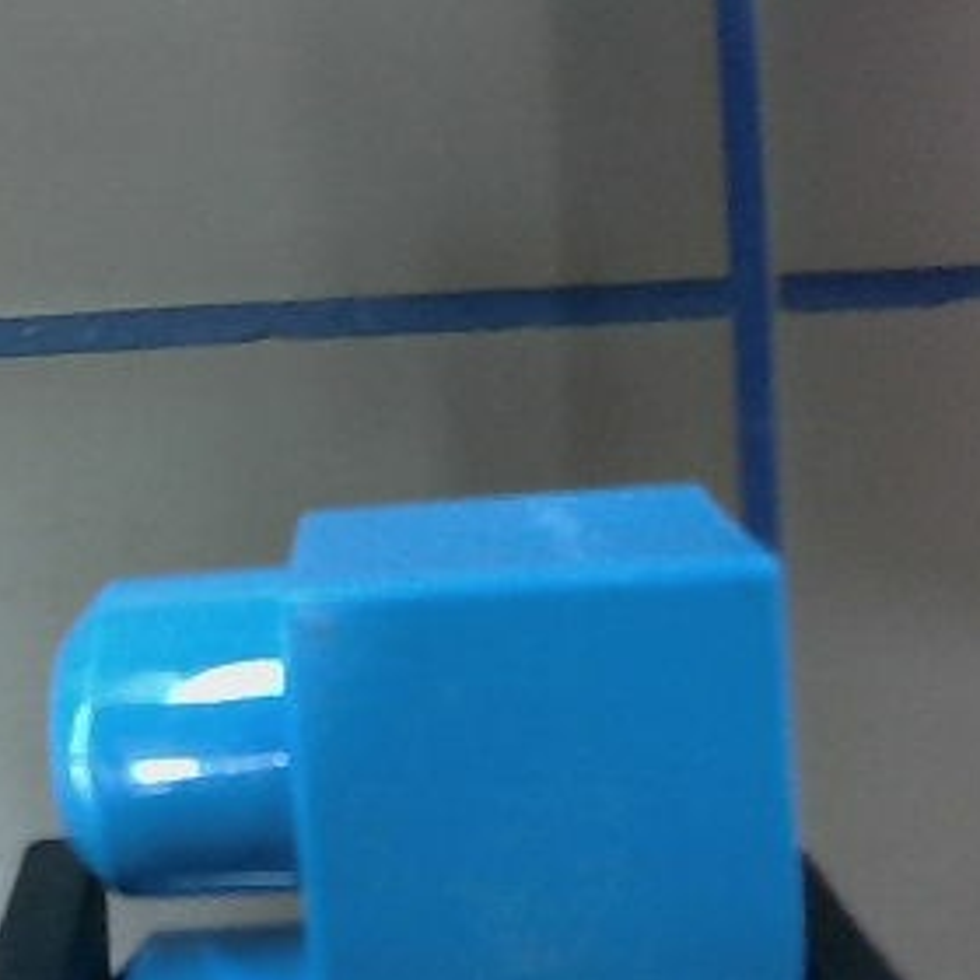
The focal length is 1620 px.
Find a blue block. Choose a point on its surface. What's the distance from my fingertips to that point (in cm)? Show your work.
Where the fingertips would meet: at (432, 910), depth ≈ 16.0 cm
Blue block: at (488, 722), depth ≈ 12.0 cm
Ahead = object depth - fingertip depth = 12.0 - 16.0 = -4.0 cm
Right of the fingertips ≈ 0.1 cm
Down from the fingertips ≈ -2.8 cm
Straight-line distance = √(ahead² + right² + down²) = √((-4.0)² + 0.1² + (-2.8)²) = 4.9 cm
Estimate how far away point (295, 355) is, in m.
0.41
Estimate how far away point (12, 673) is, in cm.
40.3
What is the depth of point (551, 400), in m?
0.41
